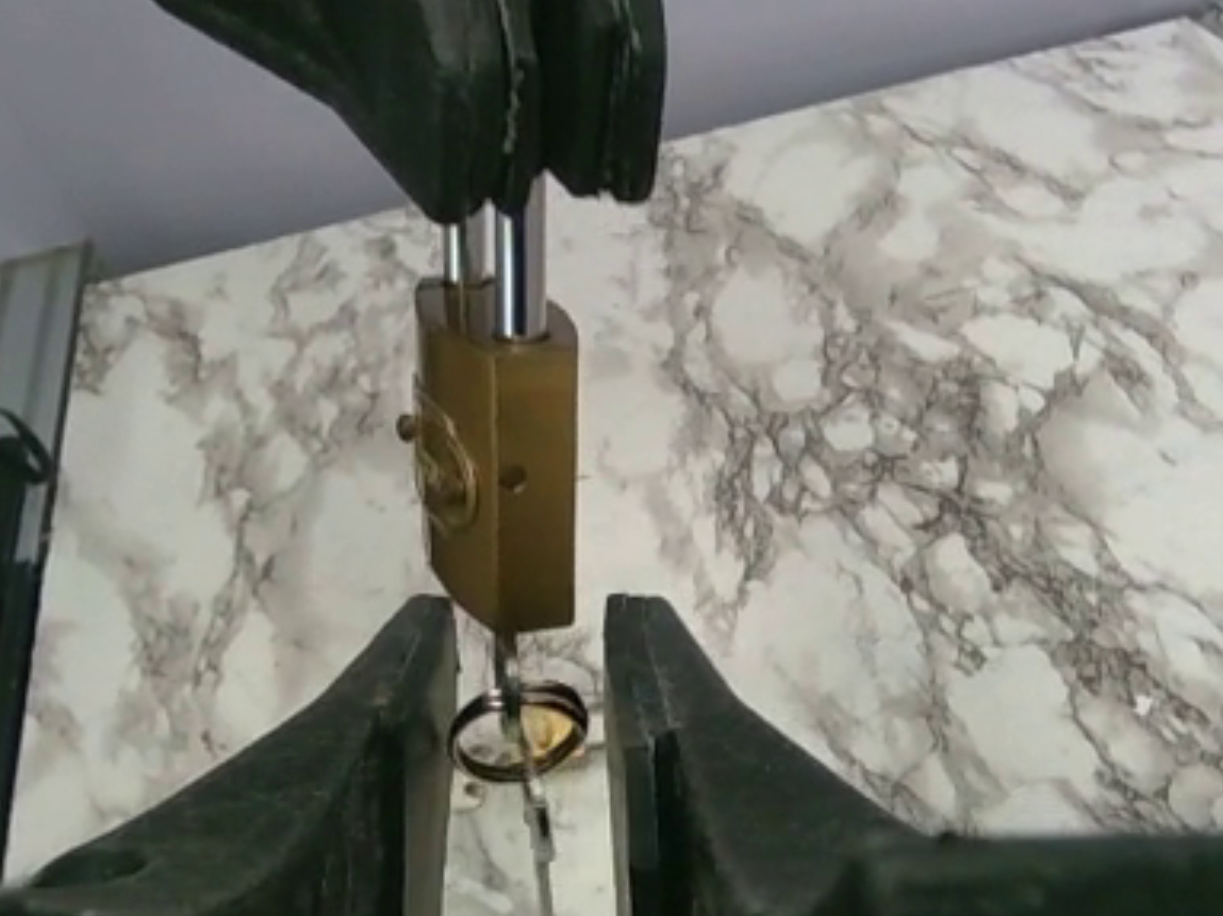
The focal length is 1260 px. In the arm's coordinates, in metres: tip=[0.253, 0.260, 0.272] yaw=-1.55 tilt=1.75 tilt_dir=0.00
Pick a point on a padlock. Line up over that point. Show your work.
Padlock: pixel (493, 470)
Where the gripper would land: (532, 613)
Gap right in the image: about 0.003 m
Gap up in the image: about -0.022 m, after correcting for the viewing angle (in raw pixels, the point is above the landing spot)
Image right, in the arm's axes = (cos(yaw), sin(yaw)) = (cos(-1.55), sin(-1.55)) = (0.021, -1.000)
Image up, in the arm's axes = (-sin(yaw), cos(yaw)) = (1.000, 0.021)
Move = gap right * image right + gap up * image up = 0.003 * (0.021, -1.000) + (-0.022) * (1.000, 0.021) = (-0.022, -0.003) m
New position = tip + move = (0.253, 0.260) + (-0.022, -0.003) = (0.231, 0.257) m
Length of the move = sqrt((-0.022)^2 + (-0.003)^2) = 0.022 m
Lined up before the move (within 0.02 m)? 0.022 >= 0.02, so no
